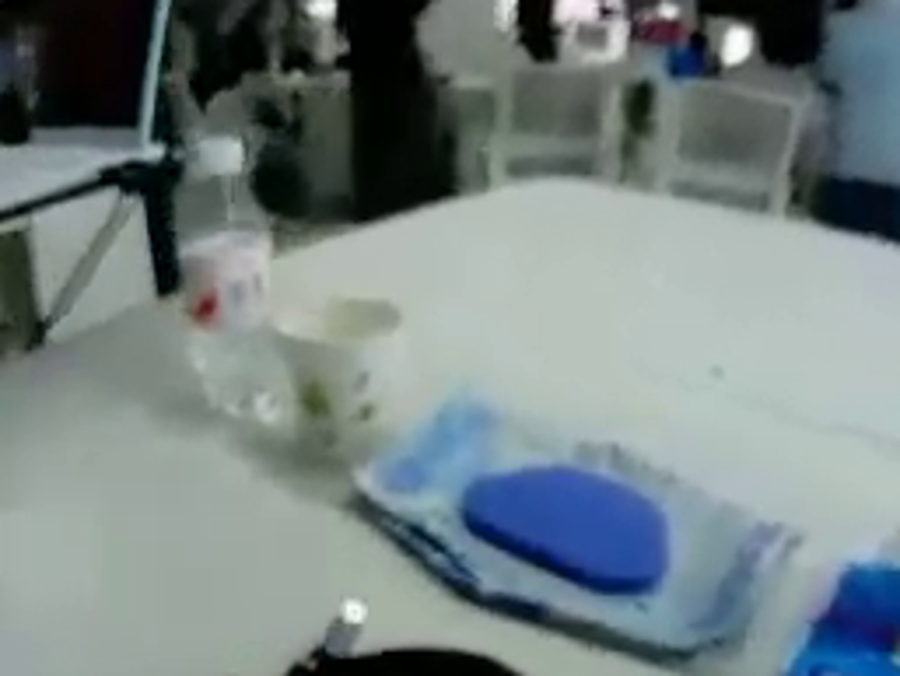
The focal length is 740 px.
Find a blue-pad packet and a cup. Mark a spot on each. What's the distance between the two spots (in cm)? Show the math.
Blue-pad packet: at (723, 555), depth ~ 33.5 cm
Cup: at (341, 345), depth ~ 37.9 cm
Gap in the image plane ~ 21.4 cm
Depth gap = 37.9 - 33.5 = 4.4 cm
Straight-line distance = sqrt(gap in the image plane**2 + depth gap**2) = sqrt(21.4**2 + 4.4**2) = 21.8 cm
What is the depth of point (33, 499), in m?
0.37
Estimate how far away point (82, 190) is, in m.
0.55
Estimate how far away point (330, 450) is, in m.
0.41
